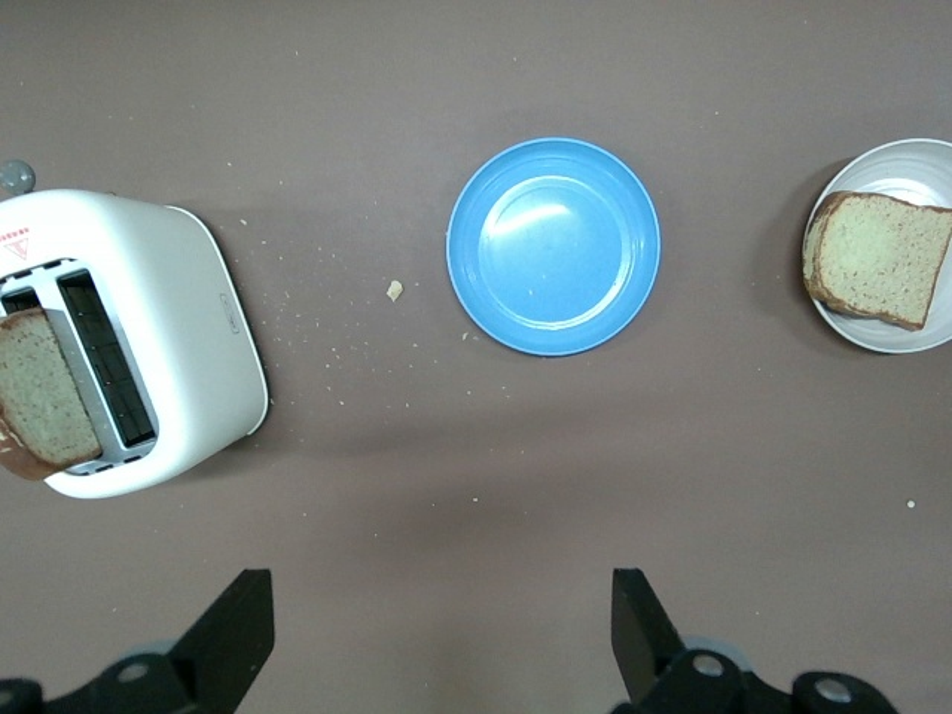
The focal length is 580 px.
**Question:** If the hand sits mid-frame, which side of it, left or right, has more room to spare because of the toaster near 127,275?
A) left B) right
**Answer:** B)

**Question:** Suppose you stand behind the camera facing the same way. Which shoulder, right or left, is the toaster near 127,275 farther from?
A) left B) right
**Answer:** B)

